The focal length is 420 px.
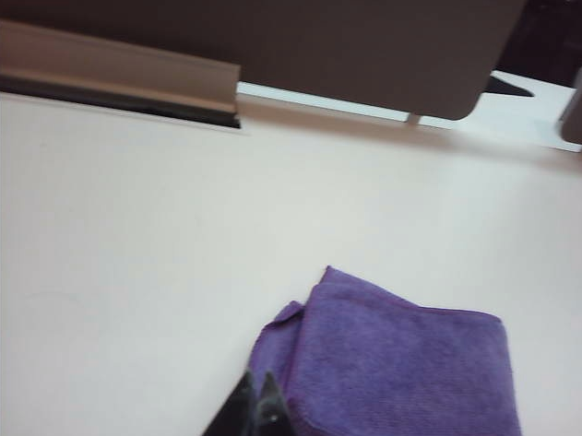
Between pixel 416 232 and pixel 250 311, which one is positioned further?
pixel 416 232

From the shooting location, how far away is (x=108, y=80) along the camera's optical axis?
1.885ft

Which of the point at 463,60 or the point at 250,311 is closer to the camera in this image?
the point at 250,311

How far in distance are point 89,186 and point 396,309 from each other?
27.3 cm

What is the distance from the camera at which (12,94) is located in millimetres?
481

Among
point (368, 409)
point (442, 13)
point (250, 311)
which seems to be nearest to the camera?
point (368, 409)

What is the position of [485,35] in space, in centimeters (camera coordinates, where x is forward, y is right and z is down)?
(64.5, 30.0, -28.2)

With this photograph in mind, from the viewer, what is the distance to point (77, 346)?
0.775ft

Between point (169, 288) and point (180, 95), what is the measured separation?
38.2 cm

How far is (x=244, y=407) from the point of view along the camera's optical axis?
0.273 feet

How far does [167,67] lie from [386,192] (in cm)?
34.2

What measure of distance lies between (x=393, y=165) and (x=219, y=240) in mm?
307

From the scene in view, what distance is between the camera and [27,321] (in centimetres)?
24.2

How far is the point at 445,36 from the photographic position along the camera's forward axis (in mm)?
636

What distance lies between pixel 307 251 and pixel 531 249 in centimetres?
26.7

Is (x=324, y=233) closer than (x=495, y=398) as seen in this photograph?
No

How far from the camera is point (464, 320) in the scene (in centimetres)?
29.6

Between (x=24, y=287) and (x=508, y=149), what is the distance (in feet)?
2.452

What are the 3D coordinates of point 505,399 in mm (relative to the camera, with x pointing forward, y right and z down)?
(247, 128, 108)

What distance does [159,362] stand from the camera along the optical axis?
240 mm

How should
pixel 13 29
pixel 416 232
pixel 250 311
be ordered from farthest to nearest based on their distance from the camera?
pixel 13 29 > pixel 416 232 > pixel 250 311

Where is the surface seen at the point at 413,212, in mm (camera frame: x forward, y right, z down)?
(463, 136, -6)

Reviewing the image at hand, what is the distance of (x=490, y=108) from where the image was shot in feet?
3.182
